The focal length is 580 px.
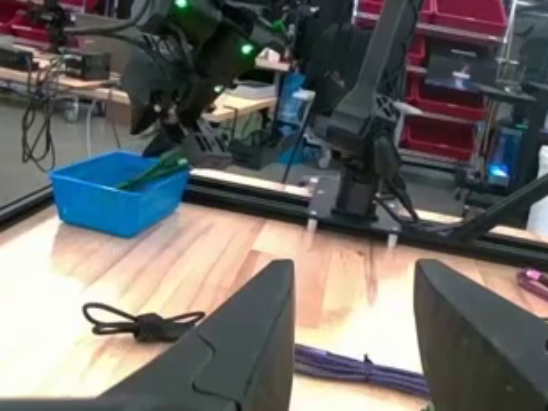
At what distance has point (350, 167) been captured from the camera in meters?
0.76

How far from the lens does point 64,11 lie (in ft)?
8.30

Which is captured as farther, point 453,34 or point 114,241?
point 453,34

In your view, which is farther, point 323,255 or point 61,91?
point 61,91

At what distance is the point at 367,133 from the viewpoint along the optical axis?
0.72 m

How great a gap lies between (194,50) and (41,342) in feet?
1.00

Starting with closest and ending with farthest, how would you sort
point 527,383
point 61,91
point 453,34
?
point 527,383 < point 61,91 < point 453,34

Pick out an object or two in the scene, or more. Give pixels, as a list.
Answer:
- cable (156, 170)

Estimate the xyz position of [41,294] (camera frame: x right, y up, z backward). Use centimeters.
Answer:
(-19.8, -7.6, -50.4)

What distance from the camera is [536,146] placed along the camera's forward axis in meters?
3.46

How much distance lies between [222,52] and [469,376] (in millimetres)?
539

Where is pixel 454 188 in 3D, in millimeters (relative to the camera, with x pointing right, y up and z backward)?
(1245, 116, -3882)

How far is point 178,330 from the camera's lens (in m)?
0.46

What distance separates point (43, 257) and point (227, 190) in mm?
309

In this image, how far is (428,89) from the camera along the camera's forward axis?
3.86m

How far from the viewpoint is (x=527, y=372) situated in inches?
2.52

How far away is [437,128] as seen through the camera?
390.6 centimetres

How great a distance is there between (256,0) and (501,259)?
0.46 metres
